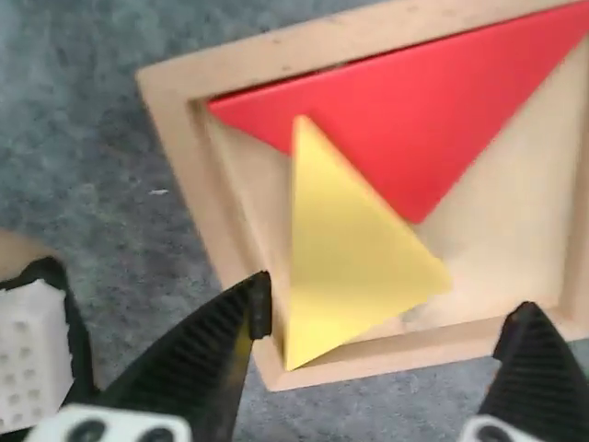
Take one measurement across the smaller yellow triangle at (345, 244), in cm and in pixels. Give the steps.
Real size ≈ 4.4 cm
Endpoints: (292, 243), (426, 248)
Size in the image = √((426 - 292)² + (248 - 243)²) = 134 px
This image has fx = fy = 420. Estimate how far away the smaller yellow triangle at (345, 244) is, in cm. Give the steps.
Depth = focal length × real size / size in the image = 420 × 4.4 / 134 = 13.8 cm
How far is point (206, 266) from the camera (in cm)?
14.9
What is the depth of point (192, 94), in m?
0.11
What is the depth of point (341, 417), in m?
0.19
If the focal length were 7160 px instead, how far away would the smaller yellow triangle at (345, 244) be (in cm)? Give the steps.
Depth = focal length × real size / size in the image = 7160 × 4.4 / 134 = 235.1 cm
